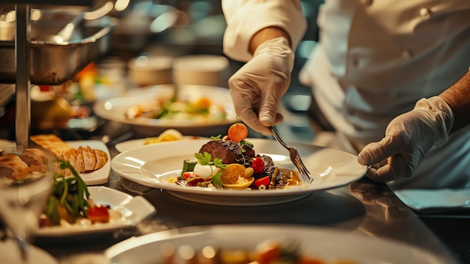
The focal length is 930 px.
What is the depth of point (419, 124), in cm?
112.3
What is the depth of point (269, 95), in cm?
120.7
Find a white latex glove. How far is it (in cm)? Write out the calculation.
Pixel: (263, 84)
Edge pixels: (249, 125), (279, 37)
Size in pixels = √((279 − 249)² + (125 − 37)²) = 93 px
Real size ≈ 12.3 cm
Distance = focal length × real size / size in pixels = 930 × 12.3 / 93 = 123.0 cm
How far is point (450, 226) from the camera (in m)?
0.968
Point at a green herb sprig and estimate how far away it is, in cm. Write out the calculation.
Pixel: (67, 195)
Edge pixels: (58, 224), (69, 162)
Size in pixels = √((69 − 58)² + (224 − 162)²) = 63 px
Real size ≈ 6.2 cm
Distance = focal length × real size / size in pixels = 930 × 6.2 / 63 = 91.5 cm
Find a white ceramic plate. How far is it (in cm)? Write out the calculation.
Pixel: (176, 152)
Edge pixels: (111, 168), (363, 172)
Size in pixels = √((363 − 111)² + (172 − 168)²) = 252 px
Real size ≈ 29.8 cm
Distance = focal length × real size / size in pixels = 930 × 29.8 / 252 = 110.0 cm
